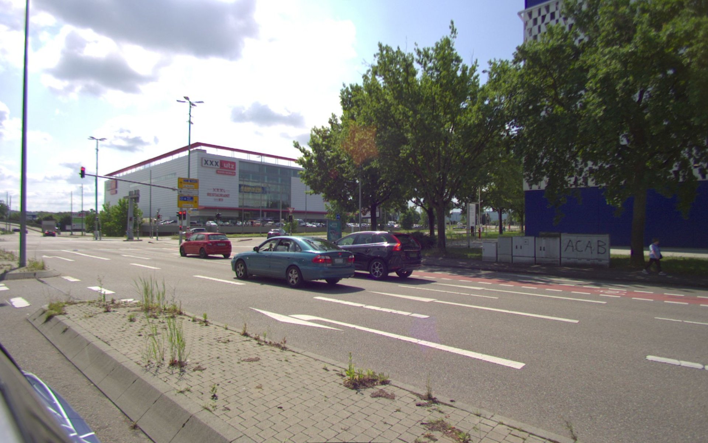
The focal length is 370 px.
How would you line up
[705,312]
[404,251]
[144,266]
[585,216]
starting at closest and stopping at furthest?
[705,312] < [404,251] < [144,266] < [585,216]

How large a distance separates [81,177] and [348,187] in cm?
2174

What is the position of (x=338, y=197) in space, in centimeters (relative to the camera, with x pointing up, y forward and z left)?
(215, 3618, 95)

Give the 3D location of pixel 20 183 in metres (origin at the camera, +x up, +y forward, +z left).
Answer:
(1.22, 12.65, 11.29)

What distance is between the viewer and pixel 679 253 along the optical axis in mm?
24020

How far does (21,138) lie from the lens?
12.7m

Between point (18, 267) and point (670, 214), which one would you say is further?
point (670, 214)

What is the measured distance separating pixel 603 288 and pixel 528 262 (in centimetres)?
765

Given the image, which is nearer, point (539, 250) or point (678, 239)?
point (539, 250)

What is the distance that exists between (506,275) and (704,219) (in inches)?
802

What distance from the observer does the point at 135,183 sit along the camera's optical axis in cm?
3253

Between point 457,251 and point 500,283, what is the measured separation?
1512cm

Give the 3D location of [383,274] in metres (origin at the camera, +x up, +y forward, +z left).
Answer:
(-1.77, 12.31, -1.17)

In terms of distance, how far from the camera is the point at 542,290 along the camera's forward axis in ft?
36.5

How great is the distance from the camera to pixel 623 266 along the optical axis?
17456mm

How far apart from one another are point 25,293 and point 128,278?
3.36 m

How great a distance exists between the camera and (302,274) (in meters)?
9.91

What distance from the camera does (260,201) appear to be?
56.8 metres

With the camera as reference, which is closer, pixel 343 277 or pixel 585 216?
pixel 343 277

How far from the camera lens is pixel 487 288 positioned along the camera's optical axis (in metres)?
11.1

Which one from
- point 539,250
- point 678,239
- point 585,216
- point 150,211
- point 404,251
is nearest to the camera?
point 404,251

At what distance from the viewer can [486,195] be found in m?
54.2

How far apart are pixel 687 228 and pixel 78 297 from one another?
35.3m
